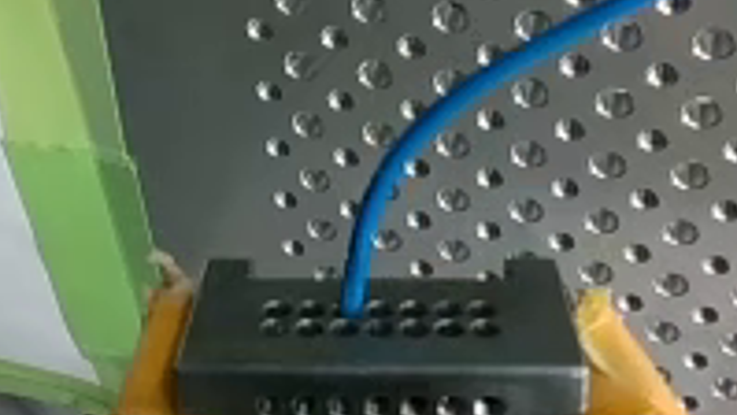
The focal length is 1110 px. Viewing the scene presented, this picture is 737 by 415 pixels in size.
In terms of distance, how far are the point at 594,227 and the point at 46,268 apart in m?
0.193

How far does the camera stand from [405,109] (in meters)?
0.293

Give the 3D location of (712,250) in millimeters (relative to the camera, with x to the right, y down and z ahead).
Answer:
(91, 11, 295)

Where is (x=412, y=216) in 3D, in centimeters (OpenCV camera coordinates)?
(1.3, 0.3, 32.1)

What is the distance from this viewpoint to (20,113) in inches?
13.13

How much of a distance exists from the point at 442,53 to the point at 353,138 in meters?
0.041

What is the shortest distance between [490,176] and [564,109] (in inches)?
1.36

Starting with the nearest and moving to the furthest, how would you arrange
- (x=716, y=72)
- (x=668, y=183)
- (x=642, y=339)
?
(x=716, y=72) < (x=668, y=183) < (x=642, y=339)

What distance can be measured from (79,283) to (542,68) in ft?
0.635

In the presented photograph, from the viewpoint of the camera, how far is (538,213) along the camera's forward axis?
30.6 centimetres

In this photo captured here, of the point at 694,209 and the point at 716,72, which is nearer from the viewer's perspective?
the point at 716,72

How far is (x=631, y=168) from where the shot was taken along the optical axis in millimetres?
284

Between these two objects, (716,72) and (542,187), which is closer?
(716,72)

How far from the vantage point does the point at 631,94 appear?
26.8cm

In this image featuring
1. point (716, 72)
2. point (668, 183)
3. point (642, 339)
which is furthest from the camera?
point (642, 339)

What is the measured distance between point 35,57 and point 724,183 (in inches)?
7.52

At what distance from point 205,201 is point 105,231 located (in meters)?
0.045

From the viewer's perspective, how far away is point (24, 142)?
13.50 inches

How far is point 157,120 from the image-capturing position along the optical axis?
320 millimetres

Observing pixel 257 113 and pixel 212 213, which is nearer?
pixel 257 113

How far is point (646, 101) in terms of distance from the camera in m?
0.269

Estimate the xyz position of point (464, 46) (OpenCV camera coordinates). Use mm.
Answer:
(24, -39, 272)

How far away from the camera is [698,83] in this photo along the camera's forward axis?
0.261 metres
